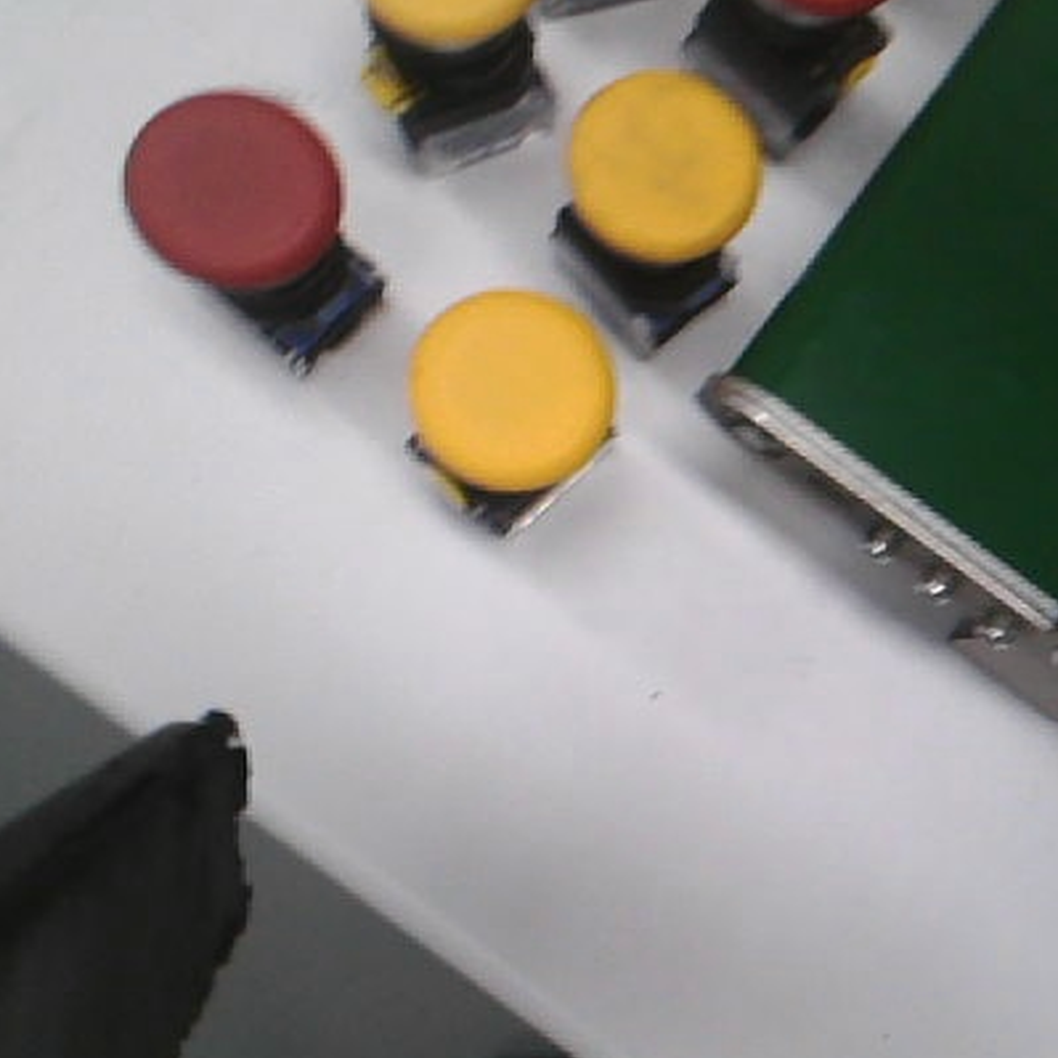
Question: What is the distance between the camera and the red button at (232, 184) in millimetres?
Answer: approximately 238 mm

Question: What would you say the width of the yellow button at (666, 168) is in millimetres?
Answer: approximately 37 mm

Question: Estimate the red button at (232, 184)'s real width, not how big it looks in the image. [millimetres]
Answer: approximately 38 mm

